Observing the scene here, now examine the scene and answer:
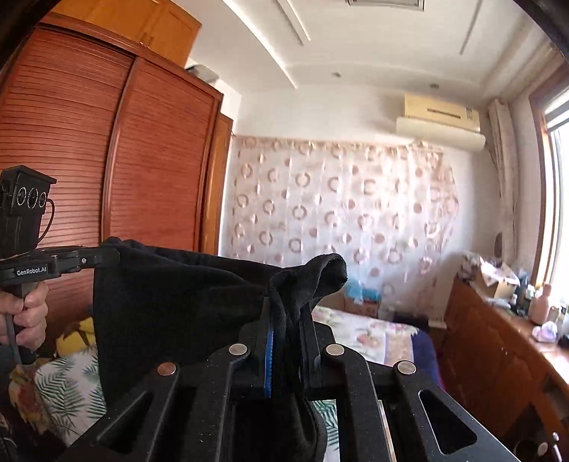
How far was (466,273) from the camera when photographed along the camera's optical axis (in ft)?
4.941

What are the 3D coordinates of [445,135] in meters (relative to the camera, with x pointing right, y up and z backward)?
(1.351, 0.832, -1.516)

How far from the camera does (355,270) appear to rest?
2.036m

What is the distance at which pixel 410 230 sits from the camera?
1.819 metres

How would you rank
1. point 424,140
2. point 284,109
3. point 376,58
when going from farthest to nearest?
point 284,109
point 424,140
point 376,58

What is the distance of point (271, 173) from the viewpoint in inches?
88.65

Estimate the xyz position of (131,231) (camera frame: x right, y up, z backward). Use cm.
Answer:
(-75.1, 0.6, -97.7)

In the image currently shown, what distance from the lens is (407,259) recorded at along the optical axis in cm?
184.0

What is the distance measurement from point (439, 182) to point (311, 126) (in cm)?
128.9

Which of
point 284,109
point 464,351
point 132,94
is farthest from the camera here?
point 284,109

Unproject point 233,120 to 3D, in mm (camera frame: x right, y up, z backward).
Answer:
(-561, 1228, -2334)

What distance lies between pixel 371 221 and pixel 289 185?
825 mm

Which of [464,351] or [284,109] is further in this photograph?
[284,109]

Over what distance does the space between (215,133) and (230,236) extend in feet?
4.132

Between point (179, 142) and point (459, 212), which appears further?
point (459, 212)

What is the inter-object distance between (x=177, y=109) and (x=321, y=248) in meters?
1.633

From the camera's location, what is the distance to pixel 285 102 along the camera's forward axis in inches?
84.96

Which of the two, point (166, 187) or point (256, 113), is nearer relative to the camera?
point (166, 187)

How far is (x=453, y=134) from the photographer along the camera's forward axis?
1448mm

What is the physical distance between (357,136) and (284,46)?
1049 mm

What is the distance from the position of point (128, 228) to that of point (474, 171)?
2.606 meters

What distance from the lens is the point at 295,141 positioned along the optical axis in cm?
214.2

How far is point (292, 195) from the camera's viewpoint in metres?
2.192
